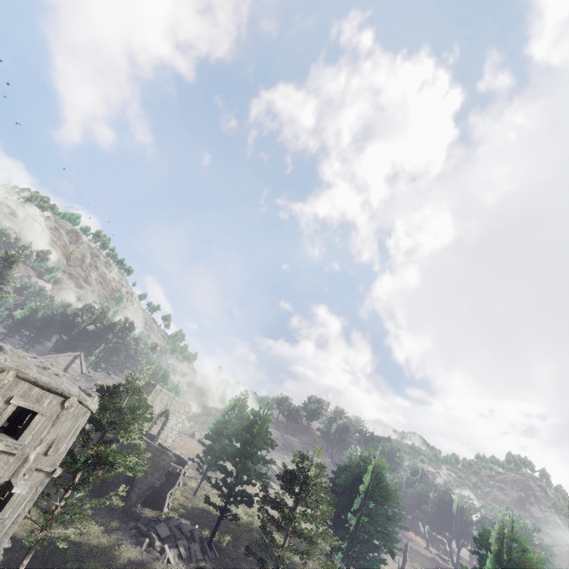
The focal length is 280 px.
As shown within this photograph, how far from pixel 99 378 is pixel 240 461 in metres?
23.6

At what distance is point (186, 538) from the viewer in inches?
830

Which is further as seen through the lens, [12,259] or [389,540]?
[12,259]

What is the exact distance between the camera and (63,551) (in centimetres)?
1627

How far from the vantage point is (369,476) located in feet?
80.3

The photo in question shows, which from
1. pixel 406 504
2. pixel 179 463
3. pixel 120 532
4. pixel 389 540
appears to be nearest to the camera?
pixel 120 532

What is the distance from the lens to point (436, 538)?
66688 mm

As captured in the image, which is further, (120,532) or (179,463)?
(179,463)

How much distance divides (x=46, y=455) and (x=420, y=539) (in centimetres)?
8402

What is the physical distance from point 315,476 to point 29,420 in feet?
50.5

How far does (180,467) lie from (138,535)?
6.34 m

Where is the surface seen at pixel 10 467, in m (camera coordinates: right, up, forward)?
(-8.87, -5.91, 9.20)

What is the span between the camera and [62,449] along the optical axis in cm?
1234

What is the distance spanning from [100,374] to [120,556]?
25.9 metres

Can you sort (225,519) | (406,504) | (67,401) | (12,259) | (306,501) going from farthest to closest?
(406,504) > (12,259) > (225,519) > (306,501) > (67,401)

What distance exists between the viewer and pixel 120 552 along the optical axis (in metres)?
18.0

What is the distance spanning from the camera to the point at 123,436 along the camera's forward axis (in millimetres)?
16500

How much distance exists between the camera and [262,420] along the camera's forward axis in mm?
26594

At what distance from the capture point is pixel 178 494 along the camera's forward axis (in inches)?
1158

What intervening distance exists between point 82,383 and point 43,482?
2754 cm

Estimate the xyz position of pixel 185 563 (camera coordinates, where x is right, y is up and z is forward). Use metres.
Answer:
(-6.69, -18.80, 19.19)

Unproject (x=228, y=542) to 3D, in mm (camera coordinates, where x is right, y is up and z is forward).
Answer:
(-4738, -21674, 23875)

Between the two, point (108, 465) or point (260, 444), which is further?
point (260, 444)
